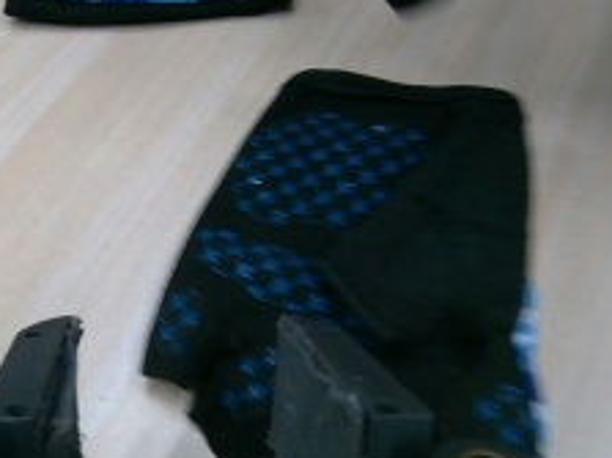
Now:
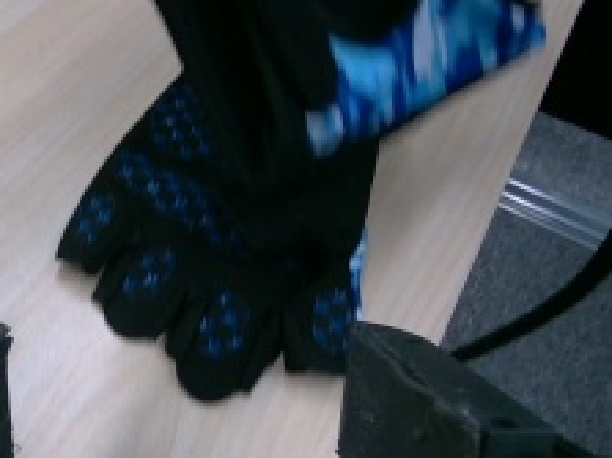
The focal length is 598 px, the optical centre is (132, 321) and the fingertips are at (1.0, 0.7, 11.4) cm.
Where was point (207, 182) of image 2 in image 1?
[310, 253]
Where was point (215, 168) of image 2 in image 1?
[319, 230]
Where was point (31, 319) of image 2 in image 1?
[122, 446]
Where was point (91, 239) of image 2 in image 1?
[180, 348]
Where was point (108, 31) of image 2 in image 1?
[172, 70]
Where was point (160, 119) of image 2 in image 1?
[243, 178]
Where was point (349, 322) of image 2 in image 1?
[525, 424]
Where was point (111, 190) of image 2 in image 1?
[194, 282]
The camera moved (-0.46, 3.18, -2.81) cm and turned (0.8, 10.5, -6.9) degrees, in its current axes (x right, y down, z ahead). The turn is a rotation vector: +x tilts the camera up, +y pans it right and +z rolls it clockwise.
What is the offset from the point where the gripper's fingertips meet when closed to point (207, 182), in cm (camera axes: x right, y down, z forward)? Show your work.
In image 1: (310, 253)
Lens distortion: small
With the camera's turn undone = (310, 253) rotated by (-0.8, -10.5, 6.9) degrees = (202, 278)
Disparity in y = 278 − 182 = 96 px
Pixels from centre = 278 − 321 = -43 px
Depth = (focal length × move down − pixels from centre × move ahead) ÷ disparity = (598 × 3.18 − (-43) × (-2.81)) ÷ 96 = (1901.64 − 120.83) ÷ 96 = 1780.81 ÷ 96 = 18.6 cm
Right of the camera = (x − centre x) × depth ÷ focal length = (207 − 132) × 18.6 ÷ 598 = 2.3 cm
Down from the camera = (y − centre y) × depth ÷ focal length = (182 − 321) × 18.6 ÷ 598 = -4.3 cm
From the fingertips = (right, down, depth) − fingertips = (2.3, -4.3, 18.6) − (1.0, 0.7, 11.4) = (1.3, -5.0, 7.2) cm
Would closing now pinch that exact spot? no
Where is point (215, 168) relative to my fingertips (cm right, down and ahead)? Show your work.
In image 1: (319, 230)
Lens distortion: small
With the camera's turn undone = (319, 230) rotated by (-0.8, -10.5, 6.9) degrees = (213, 258)
Disparity in y = 258 − 168 = 90 px
Pixels from centre = 258 − 321 = -63 px
Depth = (focal length × move down − pixels from centre × move ahead) ÷ disparity = (598 × 3.18 − (-63) × (-2.81)) ÷ 90 = (1901.64 − 177.03) ÷ 90 = 1724.61 ÷ 90 = 19.2 cm
Right of the camera = (x − centre x) × depth ÷ focal length = (215 − 132) × 19.2 ÷ 598 = 2.7 cm
Down from the camera = (y − centre y) × depth ÷ focal length = (168 − 321) × 19.2 ÷ 598 = -4.9 cm
From the fingertips = (right, down, depth) − fingertips = (2.7, -4.9, 19.2) − (1.0, 0.7, 11.4) = (1.7, -5.6, 7.8) cm
Would closing now pinch that exact spot? no
